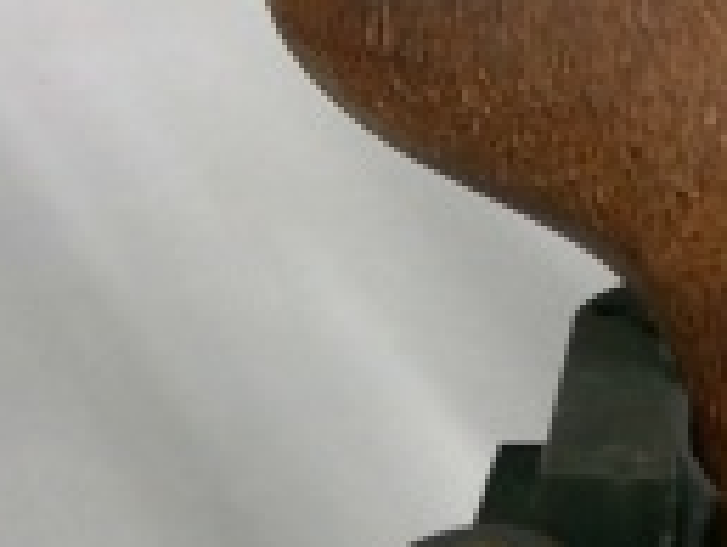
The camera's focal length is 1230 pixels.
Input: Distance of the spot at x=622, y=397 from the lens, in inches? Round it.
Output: About 3 inches
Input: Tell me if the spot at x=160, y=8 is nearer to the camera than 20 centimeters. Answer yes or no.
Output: No
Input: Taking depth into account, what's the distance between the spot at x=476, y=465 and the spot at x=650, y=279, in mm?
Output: About 136 millimeters
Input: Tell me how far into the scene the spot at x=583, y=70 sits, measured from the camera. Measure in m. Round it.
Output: About 0.08 meters
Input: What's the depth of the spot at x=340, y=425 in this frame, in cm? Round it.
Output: About 22 centimeters
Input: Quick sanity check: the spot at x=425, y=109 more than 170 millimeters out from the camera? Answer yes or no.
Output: No
